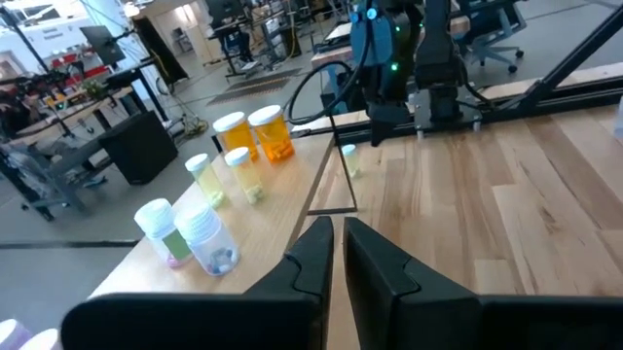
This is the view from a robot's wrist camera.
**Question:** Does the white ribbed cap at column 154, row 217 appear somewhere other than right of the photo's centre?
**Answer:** Yes.

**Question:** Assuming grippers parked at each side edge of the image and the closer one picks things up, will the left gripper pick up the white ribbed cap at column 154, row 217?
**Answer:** Yes.

